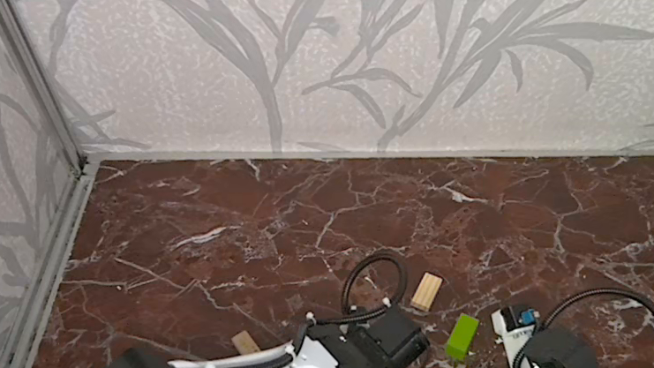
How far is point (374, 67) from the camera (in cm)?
113.6
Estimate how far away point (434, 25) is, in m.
1.071
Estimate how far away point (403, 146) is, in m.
1.270
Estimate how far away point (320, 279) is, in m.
1.068
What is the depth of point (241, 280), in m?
1.067
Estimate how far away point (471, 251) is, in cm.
110.7
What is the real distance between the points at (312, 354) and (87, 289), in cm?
58.7
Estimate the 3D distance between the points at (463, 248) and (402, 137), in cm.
27.3
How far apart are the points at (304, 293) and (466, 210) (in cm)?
33.3
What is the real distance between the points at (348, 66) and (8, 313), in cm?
69.8
